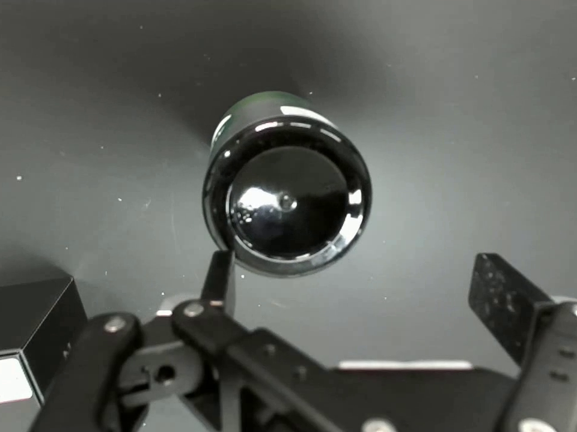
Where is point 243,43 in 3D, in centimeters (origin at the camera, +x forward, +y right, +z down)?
(24.9, -2.5, -9.8)

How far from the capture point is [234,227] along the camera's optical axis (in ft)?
0.509

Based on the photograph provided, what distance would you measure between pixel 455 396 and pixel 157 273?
0.788 feet

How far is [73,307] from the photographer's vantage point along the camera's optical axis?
11.22 inches

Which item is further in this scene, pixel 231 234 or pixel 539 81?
pixel 539 81

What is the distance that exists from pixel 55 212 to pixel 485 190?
280mm

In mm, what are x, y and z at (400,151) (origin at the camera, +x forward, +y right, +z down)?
(283, 71, -41)

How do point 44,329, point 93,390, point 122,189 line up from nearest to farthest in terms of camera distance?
point 93,390, point 44,329, point 122,189

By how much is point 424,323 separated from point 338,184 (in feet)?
0.718

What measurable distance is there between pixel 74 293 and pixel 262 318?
0.129 m

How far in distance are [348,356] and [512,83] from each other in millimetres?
219

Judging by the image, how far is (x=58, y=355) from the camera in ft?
0.837

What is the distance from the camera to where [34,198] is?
0.879ft

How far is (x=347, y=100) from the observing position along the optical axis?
26.8 cm

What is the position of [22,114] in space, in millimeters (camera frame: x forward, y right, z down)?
(250, -153, -59)

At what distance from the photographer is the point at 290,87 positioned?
0.261 metres

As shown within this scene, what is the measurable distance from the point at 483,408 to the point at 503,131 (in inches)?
9.51

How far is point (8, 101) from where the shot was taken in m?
0.246

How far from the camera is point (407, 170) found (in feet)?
0.946

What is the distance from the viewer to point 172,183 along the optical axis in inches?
10.79

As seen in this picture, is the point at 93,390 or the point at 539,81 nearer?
the point at 93,390

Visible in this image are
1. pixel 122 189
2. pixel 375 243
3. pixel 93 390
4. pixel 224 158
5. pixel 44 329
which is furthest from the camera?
pixel 375 243

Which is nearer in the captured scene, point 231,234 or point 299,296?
point 231,234
